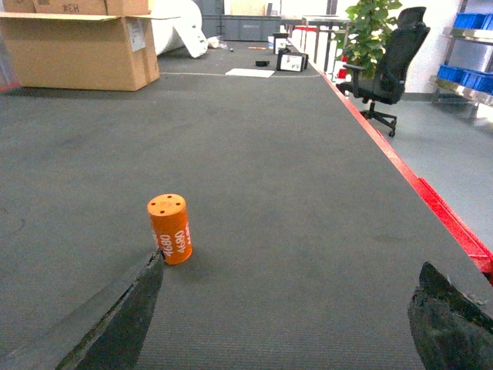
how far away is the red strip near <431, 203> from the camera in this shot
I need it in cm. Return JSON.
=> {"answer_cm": 53.5}
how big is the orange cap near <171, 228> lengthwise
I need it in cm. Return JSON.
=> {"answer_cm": 9.1}
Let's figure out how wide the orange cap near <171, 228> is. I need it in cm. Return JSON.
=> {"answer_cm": 4.4}
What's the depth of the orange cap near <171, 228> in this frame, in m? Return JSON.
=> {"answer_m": 0.363}
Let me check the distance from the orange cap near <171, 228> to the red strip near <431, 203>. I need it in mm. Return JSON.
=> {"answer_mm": 442}
